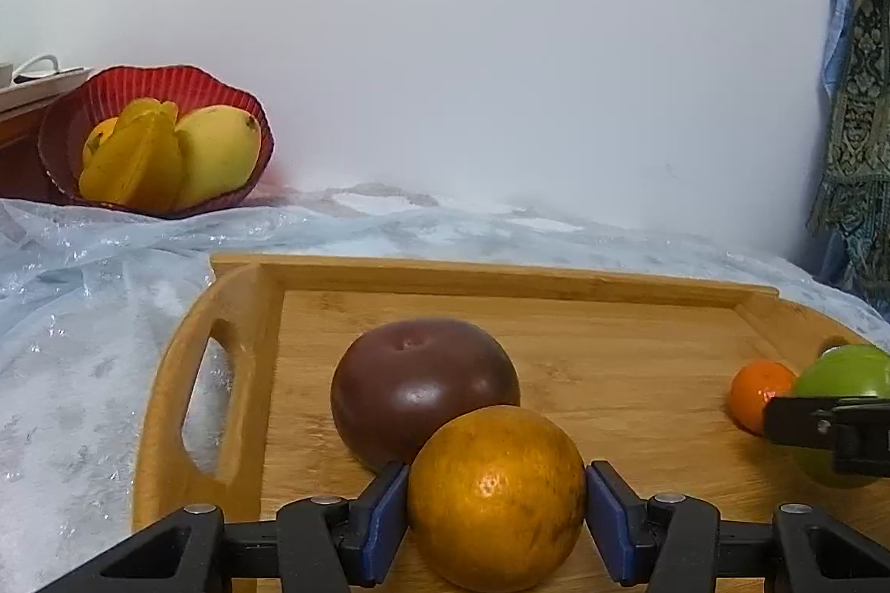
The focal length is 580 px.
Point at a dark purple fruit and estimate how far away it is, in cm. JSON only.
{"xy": [424, 383], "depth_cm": 17.9}
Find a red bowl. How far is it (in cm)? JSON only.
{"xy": [118, 85], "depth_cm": 43.1}
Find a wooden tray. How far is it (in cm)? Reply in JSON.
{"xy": [583, 290], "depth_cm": 35.5}
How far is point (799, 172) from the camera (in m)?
0.74
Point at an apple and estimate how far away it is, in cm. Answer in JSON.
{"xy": [850, 375], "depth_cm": 20.1}
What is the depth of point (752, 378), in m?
0.26
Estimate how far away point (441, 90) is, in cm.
59.9
